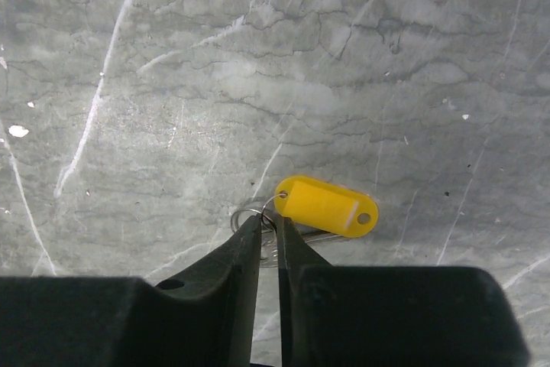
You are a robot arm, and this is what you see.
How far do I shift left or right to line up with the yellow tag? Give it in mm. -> 24 right
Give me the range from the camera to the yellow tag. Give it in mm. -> 147
